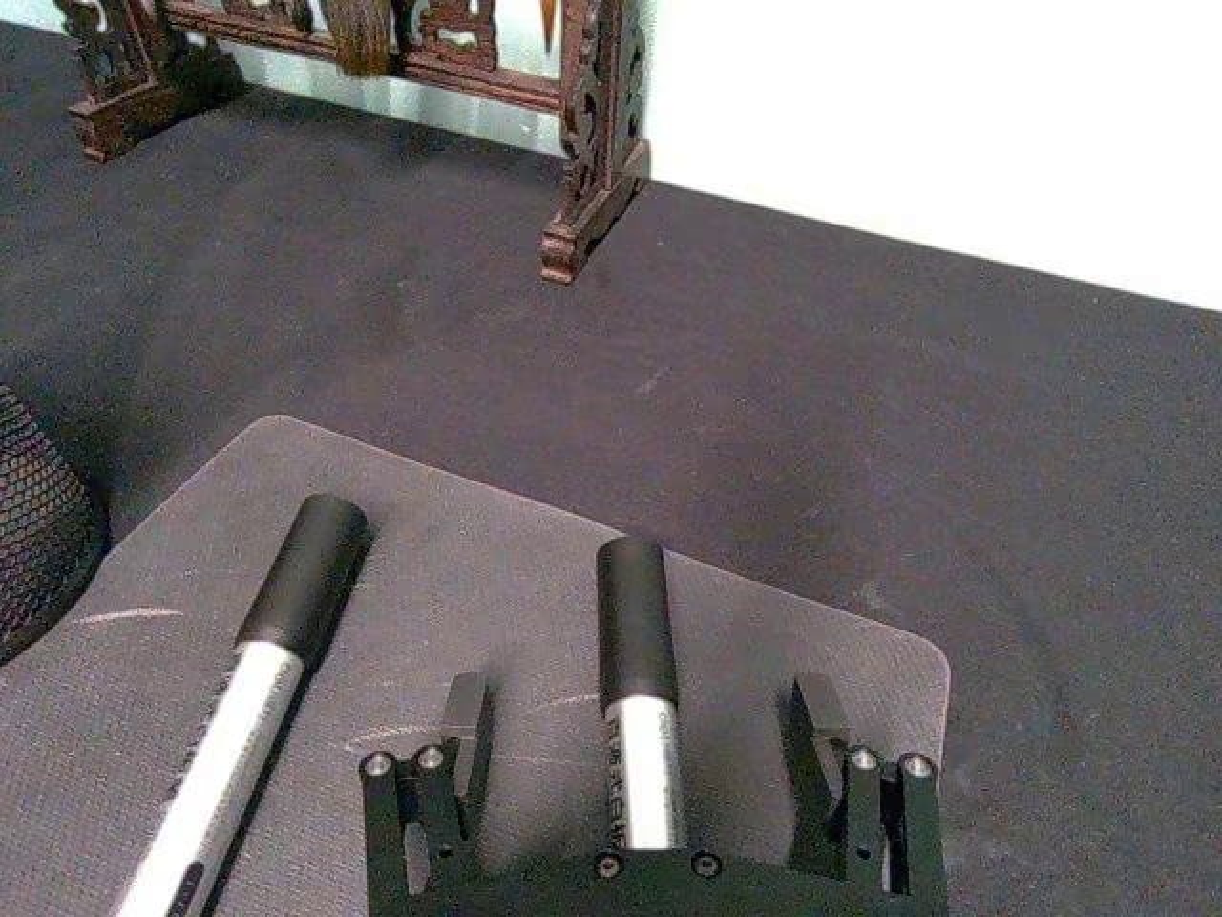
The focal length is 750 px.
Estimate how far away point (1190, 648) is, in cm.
20.8
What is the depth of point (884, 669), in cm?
20.1
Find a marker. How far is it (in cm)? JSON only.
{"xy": [298, 602], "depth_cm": 18.7}
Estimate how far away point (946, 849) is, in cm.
17.2
